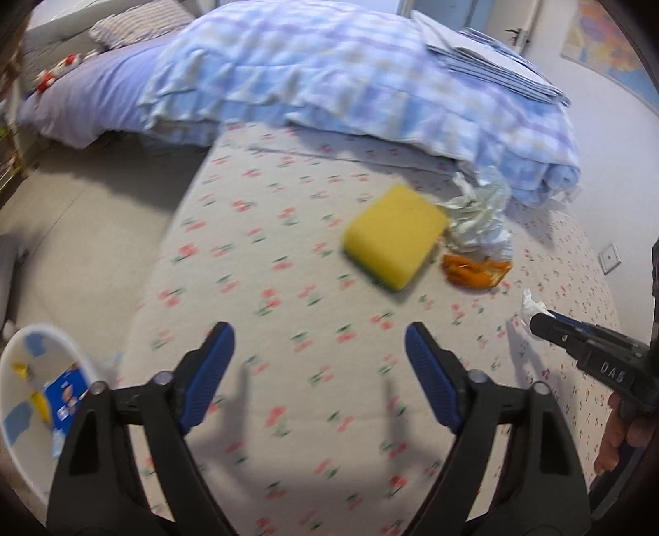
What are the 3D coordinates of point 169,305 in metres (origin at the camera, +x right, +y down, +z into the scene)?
(-0.103, 0.032, 0.151)

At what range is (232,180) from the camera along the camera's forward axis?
8.90 inches

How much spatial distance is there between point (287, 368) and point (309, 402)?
0.025 metres

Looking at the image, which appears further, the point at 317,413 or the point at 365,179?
the point at 365,179

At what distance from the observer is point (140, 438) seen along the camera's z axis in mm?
97

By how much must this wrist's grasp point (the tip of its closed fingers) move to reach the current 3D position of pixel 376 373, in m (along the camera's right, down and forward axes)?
(0.038, 0.040, 0.021)

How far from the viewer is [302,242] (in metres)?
0.199

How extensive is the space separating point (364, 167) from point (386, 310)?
0.554ft

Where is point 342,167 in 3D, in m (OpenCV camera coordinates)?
(0.025, -0.101, 0.264)

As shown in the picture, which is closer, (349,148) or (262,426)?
(262,426)

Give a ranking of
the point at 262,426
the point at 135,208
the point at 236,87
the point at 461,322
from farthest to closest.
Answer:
1. the point at 135,208
2. the point at 236,87
3. the point at 461,322
4. the point at 262,426

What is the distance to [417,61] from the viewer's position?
0.686ft

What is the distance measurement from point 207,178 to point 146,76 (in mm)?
396

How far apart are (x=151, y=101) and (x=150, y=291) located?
32.4 centimetres

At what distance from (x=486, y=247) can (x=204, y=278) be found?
246 millimetres

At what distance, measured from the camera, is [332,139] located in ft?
0.904

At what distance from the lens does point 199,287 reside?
164 mm

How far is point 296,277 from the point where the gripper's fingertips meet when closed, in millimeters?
58

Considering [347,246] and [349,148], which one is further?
[349,148]

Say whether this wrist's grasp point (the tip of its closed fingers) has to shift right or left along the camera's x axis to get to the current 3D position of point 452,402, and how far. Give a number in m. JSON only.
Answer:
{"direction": "right", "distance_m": 0.041}

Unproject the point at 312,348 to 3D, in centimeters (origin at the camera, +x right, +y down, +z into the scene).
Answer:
(-0.4, 5.6, 15.5)

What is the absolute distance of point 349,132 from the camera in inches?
10.61

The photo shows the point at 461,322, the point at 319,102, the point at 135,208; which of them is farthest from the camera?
the point at 135,208

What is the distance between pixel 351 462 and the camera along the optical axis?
0.116m

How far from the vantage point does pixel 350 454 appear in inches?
4.68

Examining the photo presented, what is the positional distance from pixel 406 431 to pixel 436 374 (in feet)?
0.302

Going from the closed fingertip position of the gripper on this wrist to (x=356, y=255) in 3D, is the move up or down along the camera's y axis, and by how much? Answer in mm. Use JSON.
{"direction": "up", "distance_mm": 38}
